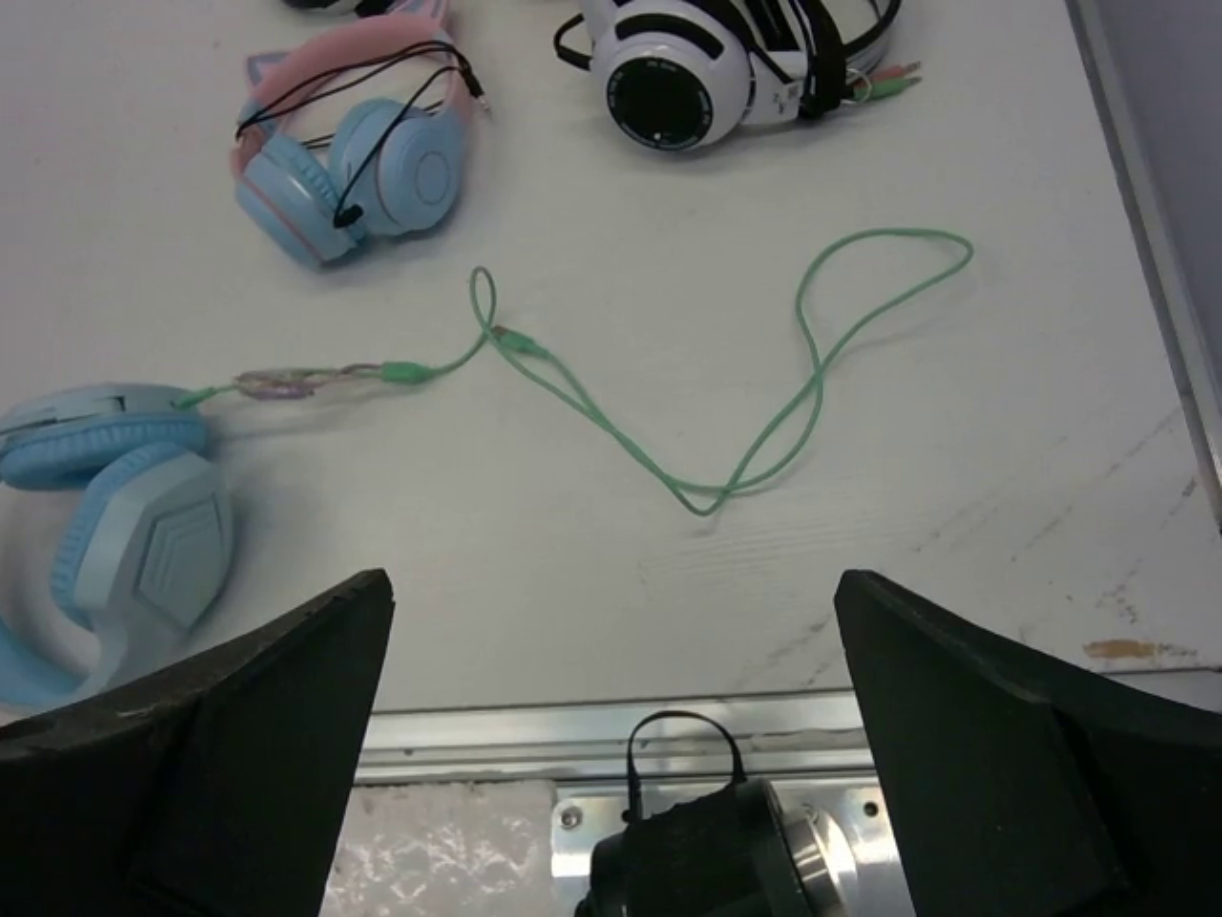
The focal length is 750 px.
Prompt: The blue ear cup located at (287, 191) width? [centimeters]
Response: 5.4cm

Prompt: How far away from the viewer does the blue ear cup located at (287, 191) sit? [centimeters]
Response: 45.8cm

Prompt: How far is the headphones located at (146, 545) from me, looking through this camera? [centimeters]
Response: 39.4cm

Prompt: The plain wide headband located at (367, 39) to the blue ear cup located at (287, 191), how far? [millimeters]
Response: 183mm

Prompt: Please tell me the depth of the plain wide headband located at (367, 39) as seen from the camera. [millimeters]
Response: 559mm

